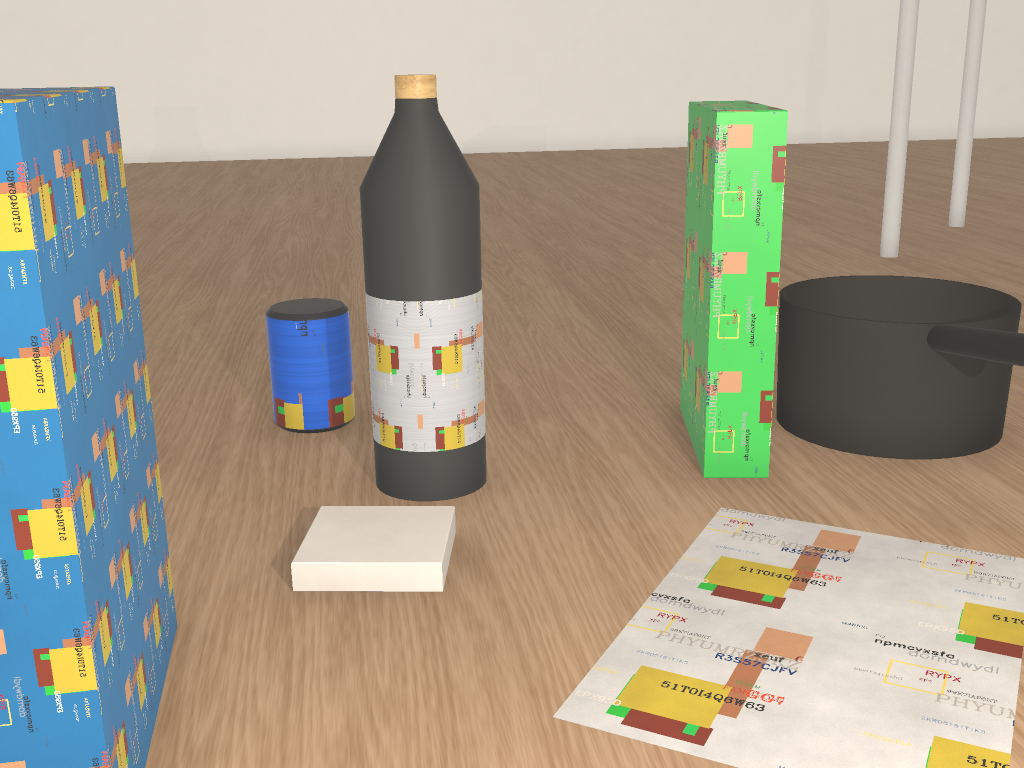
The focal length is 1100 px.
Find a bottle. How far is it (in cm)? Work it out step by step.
Position in the image: (424, 304)
Edge pixels: (365, 289), (481, 286)
Apparent size = sqrt((481 - 365)^2 + (289 - 286)^2) = 116 px
Actual size ≈ 8.5 cm
Distance from the camera = focal length * actual size / apparent size = 1100 * 8.5 / 116 = 80.6 cm
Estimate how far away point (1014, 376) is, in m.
1.124
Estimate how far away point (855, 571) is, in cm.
70.9
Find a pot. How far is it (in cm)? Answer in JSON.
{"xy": [896, 364], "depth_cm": 88.0}
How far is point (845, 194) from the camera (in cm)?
256.3
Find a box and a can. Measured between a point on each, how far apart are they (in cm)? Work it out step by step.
Box: at (376, 549), depth ≈ 70.6 cm
Can: at (310, 364), depth ≈ 96.8 cm
Difference in the image plane ≈ 15.3 cm
Depth difference = 96.8 - 70.6 = 26.2 cm
Straight-line distance = sqrt(difference in the image plane^2 + depth difference^2) = sqrt(15.3^2 + 26.2^2) = 30.3 cm
